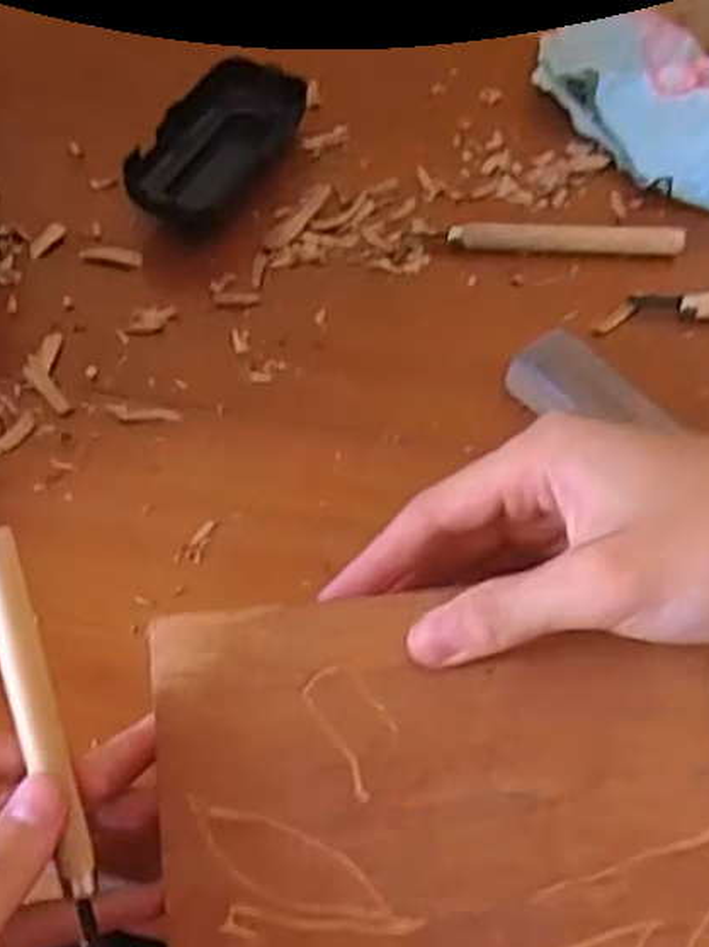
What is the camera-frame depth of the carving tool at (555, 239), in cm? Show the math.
Edges: (423, 236), (685, 243)
Actual span across the line of sight ≈ 12.1 cm
Apparent span = √((685 − 423)² + (243 − 236)²) = 262 px
Focal length ≈ 980 px
Depth = focal length × actual span / apparent span = 980 × 12.1 / 262 = 45.3 cm
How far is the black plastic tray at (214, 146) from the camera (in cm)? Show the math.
Edges: (283, 69), (150, 214)
Actual span across the line of sight ≈ 9.6 cm
Apparent span = √((283 − 150)² + (214 − 69)²) = 197 px
Depth = focal length × actual span / apparent span = 980 × 9.6 / 197 = 47.8 cm
